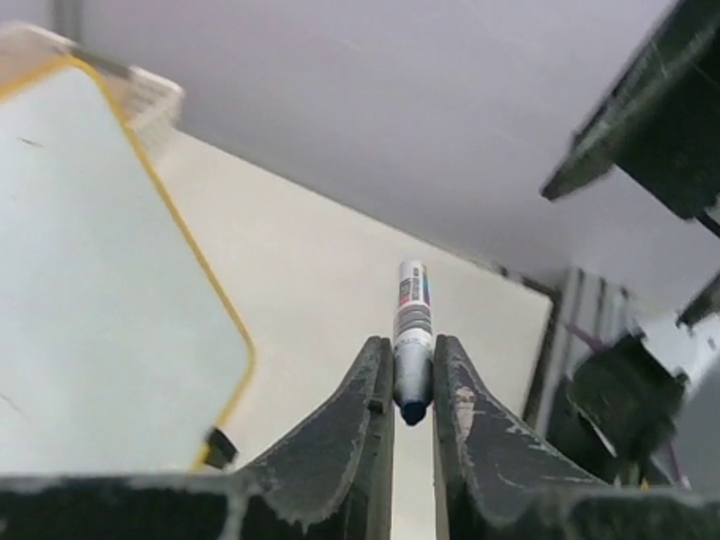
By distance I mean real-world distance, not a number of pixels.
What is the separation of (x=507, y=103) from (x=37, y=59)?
19.93 inches

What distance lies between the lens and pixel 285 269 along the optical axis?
0.725 meters

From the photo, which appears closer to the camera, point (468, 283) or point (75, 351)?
point (75, 351)

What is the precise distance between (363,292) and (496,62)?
0.295 metres

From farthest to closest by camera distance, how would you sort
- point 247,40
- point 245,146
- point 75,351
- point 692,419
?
point 245,146 > point 247,40 > point 692,419 > point 75,351

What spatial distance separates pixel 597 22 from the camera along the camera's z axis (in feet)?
2.247

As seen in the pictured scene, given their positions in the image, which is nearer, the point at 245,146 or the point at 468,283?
the point at 468,283

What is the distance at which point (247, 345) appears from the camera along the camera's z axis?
0.582 m

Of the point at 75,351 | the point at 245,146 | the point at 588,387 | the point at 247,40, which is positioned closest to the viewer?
the point at 75,351

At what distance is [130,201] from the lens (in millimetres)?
485

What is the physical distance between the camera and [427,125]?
2.682 feet

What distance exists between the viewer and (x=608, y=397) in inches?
20.35

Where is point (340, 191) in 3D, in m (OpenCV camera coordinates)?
(-0.024, -0.104, 0.913)

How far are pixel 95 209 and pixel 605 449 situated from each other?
424 millimetres

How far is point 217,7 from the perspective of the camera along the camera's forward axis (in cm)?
83.4

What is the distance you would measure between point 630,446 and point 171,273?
1.215 ft

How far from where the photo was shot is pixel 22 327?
39.8cm

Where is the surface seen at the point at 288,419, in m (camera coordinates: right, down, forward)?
(-0.059, 0.126, 0.587)

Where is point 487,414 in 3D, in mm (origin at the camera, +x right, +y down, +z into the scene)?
(18, 21, 97)

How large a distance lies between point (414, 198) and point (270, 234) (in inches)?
8.36

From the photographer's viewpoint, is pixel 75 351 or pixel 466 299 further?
pixel 466 299

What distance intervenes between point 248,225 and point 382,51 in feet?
0.829

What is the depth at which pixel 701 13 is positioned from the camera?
22.6 cm
